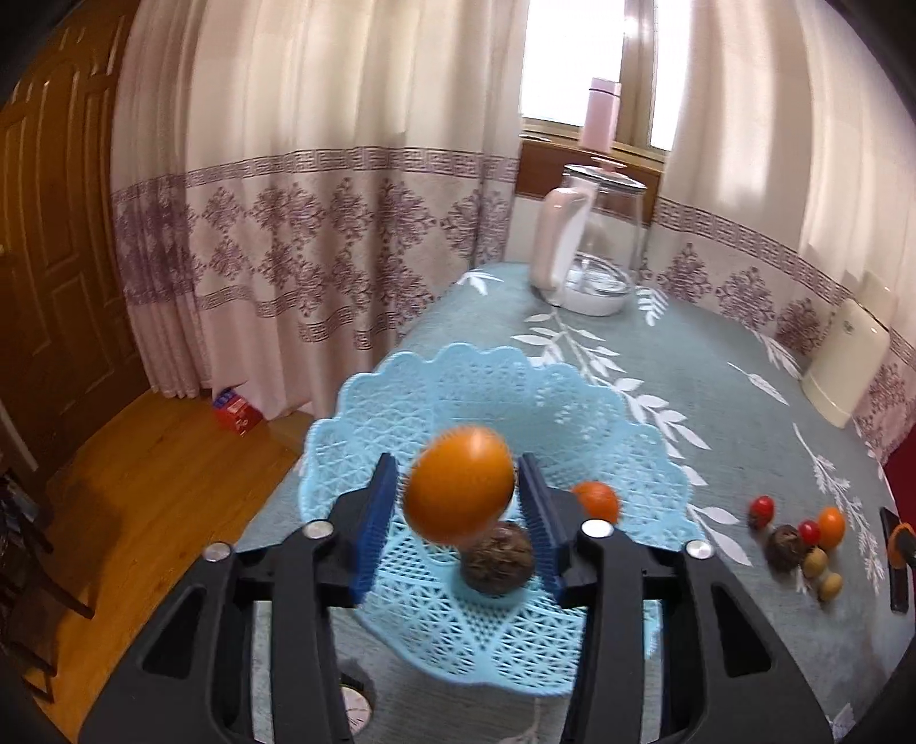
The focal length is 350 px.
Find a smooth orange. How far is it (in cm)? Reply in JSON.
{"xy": [462, 479], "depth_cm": 9.8}
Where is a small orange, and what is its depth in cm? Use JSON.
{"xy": [599, 499], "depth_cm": 17.9}
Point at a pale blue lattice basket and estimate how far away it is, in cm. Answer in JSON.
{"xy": [516, 641], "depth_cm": 12.7}
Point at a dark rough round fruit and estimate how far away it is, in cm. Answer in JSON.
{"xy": [497, 564], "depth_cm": 15.0}
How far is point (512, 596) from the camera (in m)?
0.158
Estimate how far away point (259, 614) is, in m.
0.131
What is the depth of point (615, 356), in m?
0.361
